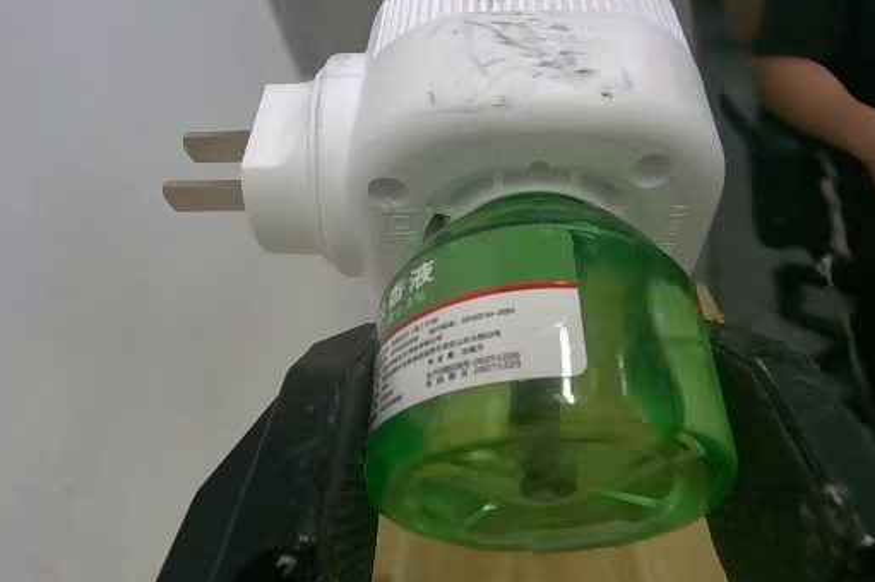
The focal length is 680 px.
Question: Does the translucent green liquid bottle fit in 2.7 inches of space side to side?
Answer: yes

